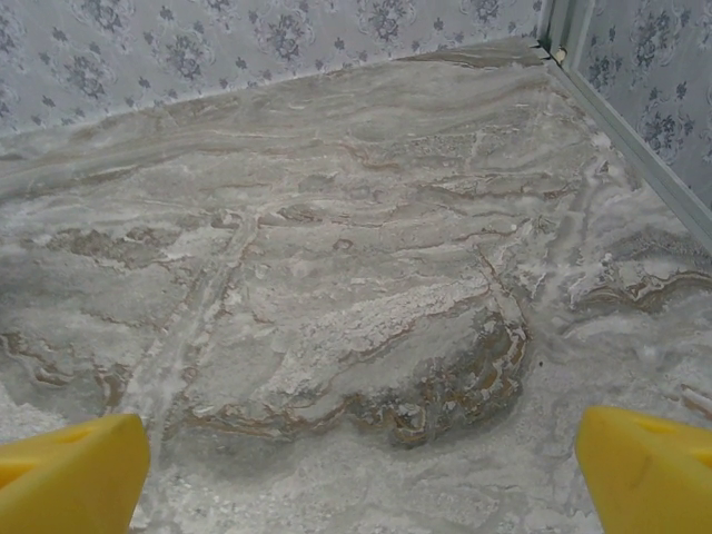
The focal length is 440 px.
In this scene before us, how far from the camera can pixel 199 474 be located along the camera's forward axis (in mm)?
230

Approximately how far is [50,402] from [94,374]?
2.8 cm

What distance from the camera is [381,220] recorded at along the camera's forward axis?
0.328 m

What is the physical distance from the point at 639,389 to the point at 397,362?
128mm

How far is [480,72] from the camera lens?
1.392 ft

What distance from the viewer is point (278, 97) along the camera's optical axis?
1.471ft

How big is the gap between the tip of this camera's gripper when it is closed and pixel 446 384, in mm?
161

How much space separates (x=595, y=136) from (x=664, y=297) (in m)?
0.154

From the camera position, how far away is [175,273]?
1.060 ft

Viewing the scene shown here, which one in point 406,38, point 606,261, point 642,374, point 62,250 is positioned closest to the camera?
point 642,374

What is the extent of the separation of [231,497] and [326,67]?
42.5 cm

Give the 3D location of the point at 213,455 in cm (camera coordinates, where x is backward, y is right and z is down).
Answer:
(-23.5, -7.9, 10.3)

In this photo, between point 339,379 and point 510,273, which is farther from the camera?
point 510,273

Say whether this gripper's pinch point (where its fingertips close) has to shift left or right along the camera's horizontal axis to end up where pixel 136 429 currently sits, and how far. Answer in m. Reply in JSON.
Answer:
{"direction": "left", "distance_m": 0.048}

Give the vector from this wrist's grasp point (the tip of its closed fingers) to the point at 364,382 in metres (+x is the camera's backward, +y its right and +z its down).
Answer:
(-0.158, 0.003, 0.031)

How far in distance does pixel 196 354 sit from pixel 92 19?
14.19 inches

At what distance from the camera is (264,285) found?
1.000ft

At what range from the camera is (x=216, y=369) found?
268 mm

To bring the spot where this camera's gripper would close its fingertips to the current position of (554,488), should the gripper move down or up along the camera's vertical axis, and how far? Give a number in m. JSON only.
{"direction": "down", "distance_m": 0.070}

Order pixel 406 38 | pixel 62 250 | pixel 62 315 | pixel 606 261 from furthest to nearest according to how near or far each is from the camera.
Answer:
1. pixel 406 38
2. pixel 62 250
3. pixel 62 315
4. pixel 606 261

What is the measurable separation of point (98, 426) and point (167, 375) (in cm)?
20.2

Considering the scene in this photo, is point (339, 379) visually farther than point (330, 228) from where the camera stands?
No

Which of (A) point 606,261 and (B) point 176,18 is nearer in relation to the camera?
(A) point 606,261

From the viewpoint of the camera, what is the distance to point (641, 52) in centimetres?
39.6

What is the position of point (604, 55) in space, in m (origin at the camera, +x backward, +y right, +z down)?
(-0.425, 0.243, -0.209)

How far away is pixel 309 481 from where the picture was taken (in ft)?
0.724

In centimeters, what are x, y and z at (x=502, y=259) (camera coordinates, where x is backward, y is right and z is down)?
(-29.2, 9.7, -0.5)
